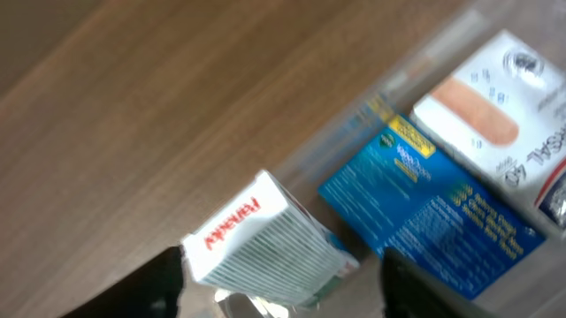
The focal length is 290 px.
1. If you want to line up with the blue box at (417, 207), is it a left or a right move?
right
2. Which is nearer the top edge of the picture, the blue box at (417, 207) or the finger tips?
the blue box at (417, 207)
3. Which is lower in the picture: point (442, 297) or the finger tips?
point (442, 297)
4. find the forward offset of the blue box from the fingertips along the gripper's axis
7.7 cm
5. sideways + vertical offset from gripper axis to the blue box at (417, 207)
right by 8.4 cm, down by 3.3 cm
